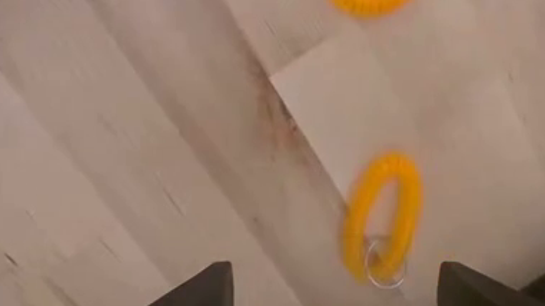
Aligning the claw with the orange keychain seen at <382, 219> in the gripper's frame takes 32 mm right and 32 mm down.
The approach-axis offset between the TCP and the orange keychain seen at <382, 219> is 115 mm.
